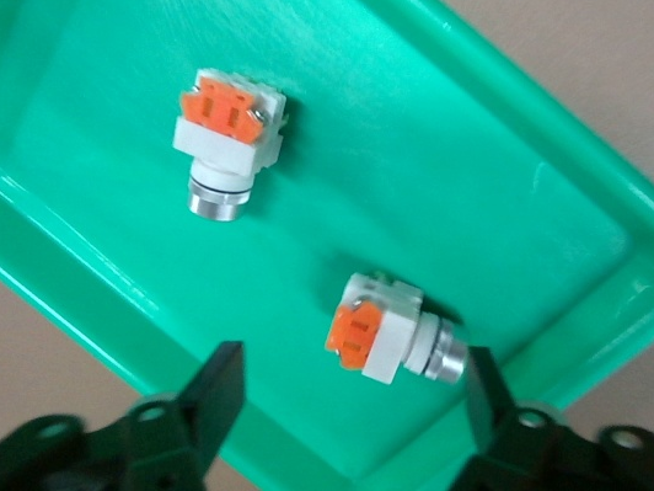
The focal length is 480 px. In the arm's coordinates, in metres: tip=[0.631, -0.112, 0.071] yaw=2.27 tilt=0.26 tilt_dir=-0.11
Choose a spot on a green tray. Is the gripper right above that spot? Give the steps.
Green tray: at (432, 167)
Spot straight below the gripper: (383, 311)
Offset right in the image: about 0.019 m
Offset up in the image: about 0.060 m
Image right, in the arm's axes = (cos(yaw), sin(yaw)) = (cos(2.27), sin(2.27)) = (-0.644, 0.765)
Image up, in the arm's axes = (-sin(yaw), cos(yaw)) = (-0.765, -0.644)
Move = offset right * image right + offset up * image up = 0.019 * (-0.644, 0.765) + 0.060 * (-0.765, -0.644) = (-0.058, -0.024) m
Goal = tip + move = (0.631, -0.112) + (-0.058, -0.024) = (0.573, -0.136) m
Distance to move = sqrt((-0.058)^2 + (-0.024)^2) = 0.063 m
Lined up (within 0.02 m)? 0.063 >= 0.02, so no
